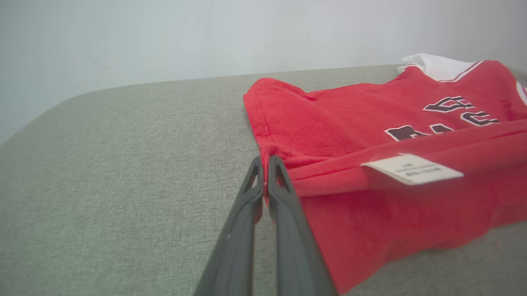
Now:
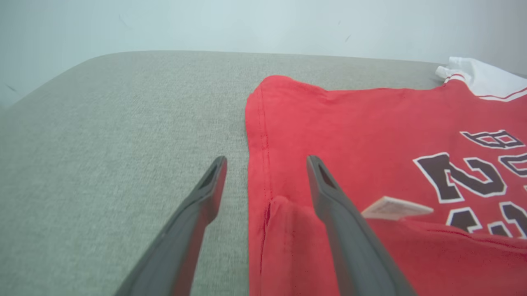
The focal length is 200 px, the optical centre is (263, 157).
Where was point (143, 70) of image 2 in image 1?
[113, 110]
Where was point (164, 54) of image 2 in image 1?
[134, 90]
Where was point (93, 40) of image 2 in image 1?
[66, 80]
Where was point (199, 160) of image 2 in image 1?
[168, 204]
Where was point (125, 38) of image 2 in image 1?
[98, 75]
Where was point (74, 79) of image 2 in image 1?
[43, 128]
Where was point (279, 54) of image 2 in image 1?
[248, 77]
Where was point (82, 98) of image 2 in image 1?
[51, 149]
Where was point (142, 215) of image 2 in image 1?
[111, 274]
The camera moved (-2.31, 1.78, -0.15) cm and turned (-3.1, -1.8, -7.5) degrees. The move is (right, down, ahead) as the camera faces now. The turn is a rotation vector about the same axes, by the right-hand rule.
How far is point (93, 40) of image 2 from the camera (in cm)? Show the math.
Match in image 1: (66, 80)
Lens distortion: too large to triangulate
Depth ≈ 50.9 cm
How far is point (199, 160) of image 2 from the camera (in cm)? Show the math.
Match in image 1: (168, 204)
Lens distortion: small
With the camera's turn undone = (168, 204) rotated by (3.1, 1.8, 7.5) degrees = (172, 180)
Shift in x = 172 - 199 = -27 px
Pixels from centre = 172 - 263 = -91 px
Depth = (focal length * move right - pixels from centre * move ahead) / shift = (200 * (-2.31) - (-91) * (-0.15)) / (-27) = (-462 - 13.65) / (-27) = -475.65 / (-27) = 17.6 cm
